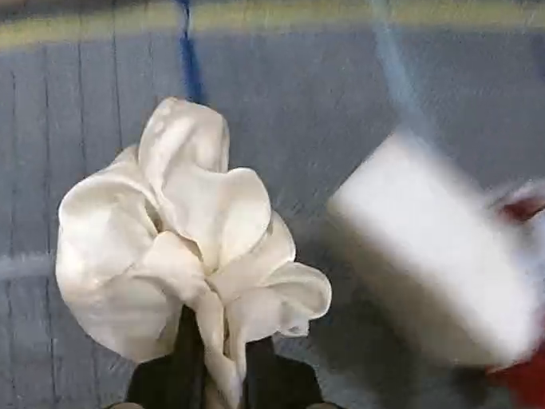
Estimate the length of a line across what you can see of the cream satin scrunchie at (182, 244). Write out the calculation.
Physical size ~ 5.5 cm
Edges: (101, 170), (262, 338)
Size in pixels = sqrt((262 - 101)**2 + (338 - 170)**2) = 233 px
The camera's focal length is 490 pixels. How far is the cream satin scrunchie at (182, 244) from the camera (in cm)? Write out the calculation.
Distance = focal length * physical size / size in pixels = 490 * 5.5 / 233 = 11.6 cm
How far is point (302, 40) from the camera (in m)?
0.221
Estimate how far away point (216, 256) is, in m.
0.114
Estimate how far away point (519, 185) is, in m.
0.196
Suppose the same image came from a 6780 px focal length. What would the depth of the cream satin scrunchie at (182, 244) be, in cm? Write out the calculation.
Distance = focal length * physical size / size in pixels = 6780 * 5.5 / 233 = 160.0 cm
